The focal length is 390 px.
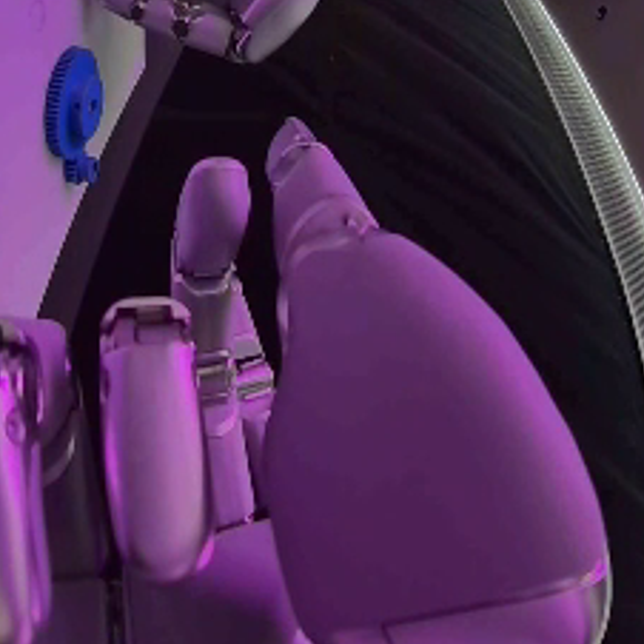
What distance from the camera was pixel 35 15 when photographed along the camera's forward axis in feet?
0.460

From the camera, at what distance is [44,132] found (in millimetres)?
187

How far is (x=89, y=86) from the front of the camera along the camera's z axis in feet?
0.667

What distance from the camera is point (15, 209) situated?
0.577 ft

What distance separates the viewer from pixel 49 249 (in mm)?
230
